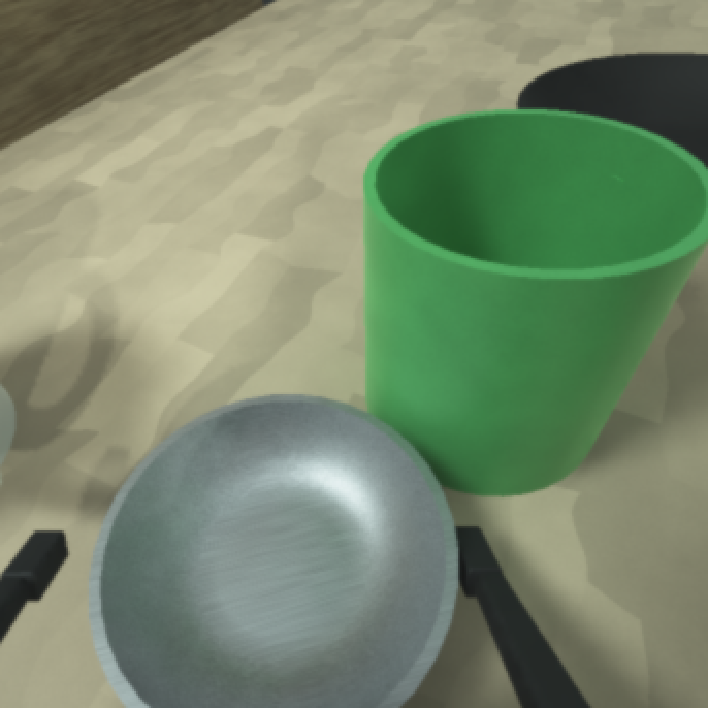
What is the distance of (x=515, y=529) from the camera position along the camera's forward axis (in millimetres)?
159

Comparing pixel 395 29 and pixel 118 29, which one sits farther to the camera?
pixel 118 29

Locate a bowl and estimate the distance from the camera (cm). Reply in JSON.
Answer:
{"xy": [275, 570], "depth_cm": 14.6}

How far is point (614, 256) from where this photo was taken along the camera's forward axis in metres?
0.163

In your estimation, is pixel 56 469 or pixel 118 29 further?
pixel 118 29

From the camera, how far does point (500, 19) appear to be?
0.510m

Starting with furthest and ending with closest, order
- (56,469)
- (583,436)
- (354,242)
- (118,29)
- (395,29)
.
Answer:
(118,29), (395,29), (354,242), (56,469), (583,436)

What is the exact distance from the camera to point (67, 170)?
13.12 inches

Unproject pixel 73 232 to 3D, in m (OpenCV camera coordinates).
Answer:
(-0.164, -0.071, 0.279)

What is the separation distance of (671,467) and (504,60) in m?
0.381

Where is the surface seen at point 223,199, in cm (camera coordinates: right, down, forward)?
(-8.0, -9.4, 29.8)

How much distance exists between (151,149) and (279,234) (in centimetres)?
15.4

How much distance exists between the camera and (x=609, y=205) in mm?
158

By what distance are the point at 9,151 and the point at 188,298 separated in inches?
9.95

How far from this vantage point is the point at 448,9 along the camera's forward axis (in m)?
0.546

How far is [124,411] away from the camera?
19.0 cm

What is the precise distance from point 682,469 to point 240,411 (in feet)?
0.465

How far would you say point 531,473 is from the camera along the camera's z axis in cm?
15.7

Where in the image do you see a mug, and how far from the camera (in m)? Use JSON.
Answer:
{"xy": [519, 335], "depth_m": 0.114}
